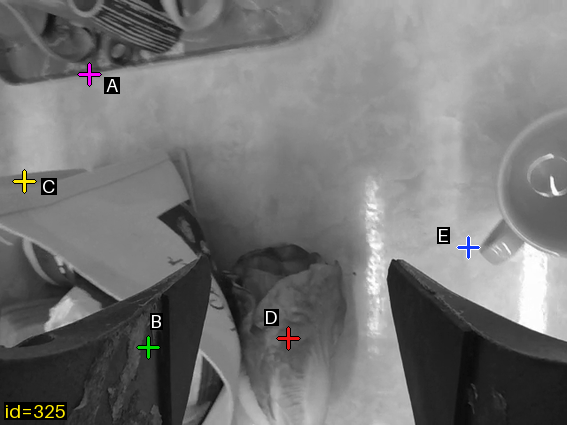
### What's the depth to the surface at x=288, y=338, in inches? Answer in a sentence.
The camera is 12.1 inches from the surface at x=288, y=338.

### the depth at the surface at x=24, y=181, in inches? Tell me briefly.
Somewhere near 12.0 inches.

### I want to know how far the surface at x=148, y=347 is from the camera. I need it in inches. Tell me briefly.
3.6 inches or so.

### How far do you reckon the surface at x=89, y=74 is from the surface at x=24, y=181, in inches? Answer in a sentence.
That's roughly 8.5 inches.

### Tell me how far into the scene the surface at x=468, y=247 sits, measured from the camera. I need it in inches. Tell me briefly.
Around 12.5 inches.

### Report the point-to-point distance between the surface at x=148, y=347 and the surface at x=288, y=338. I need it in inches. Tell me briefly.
9.0 inches or so.

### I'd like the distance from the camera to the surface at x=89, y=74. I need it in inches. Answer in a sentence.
The depth is 18.4 inches.

